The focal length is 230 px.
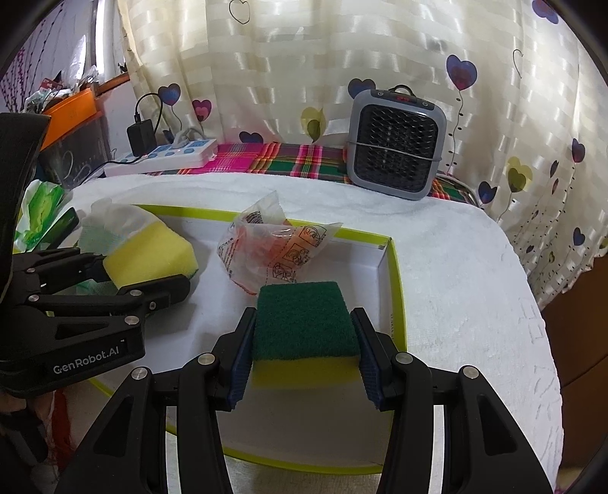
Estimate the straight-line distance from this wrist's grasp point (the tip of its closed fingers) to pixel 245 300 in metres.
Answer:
0.049

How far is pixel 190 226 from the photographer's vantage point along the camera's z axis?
185 mm

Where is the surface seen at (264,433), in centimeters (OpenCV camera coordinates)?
(-2.1, 9.7, 10.0)

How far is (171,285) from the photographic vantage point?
0.428 ft

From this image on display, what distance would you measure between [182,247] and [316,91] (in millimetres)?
334

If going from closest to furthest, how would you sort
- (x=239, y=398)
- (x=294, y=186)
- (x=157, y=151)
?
(x=239, y=398), (x=294, y=186), (x=157, y=151)

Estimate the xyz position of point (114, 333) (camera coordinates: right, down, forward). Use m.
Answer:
(-0.075, 0.031, 0.067)

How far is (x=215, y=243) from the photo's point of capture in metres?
0.187

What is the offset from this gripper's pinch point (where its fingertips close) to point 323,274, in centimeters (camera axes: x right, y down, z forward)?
(1.5, -2.2, 4.7)

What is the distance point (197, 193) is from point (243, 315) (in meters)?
0.208

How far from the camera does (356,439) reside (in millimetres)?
98

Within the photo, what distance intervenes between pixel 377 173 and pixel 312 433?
272mm

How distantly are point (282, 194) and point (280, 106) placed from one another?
203 mm

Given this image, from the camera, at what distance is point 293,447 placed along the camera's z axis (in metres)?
0.094

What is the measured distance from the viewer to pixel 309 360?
0.088 meters

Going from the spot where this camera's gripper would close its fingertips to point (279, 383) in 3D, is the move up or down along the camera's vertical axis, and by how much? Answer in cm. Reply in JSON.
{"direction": "down", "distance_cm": 2.2}

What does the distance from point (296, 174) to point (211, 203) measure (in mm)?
134

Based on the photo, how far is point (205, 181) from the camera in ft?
0.941

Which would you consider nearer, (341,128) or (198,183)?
(198,183)

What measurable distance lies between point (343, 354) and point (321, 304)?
3.0 cm

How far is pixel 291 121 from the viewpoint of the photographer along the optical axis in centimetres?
37.0

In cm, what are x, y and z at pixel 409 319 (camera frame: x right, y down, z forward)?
(7.8, 4.7, 15.5)

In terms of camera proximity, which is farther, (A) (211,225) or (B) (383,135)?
(B) (383,135)

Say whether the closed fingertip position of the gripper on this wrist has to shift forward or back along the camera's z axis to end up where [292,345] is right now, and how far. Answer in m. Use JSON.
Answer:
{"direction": "back", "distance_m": 0.037}

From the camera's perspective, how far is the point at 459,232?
0.735 feet

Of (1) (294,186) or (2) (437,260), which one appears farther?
(1) (294,186)

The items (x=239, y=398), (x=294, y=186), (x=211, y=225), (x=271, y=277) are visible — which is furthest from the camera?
(x=294, y=186)
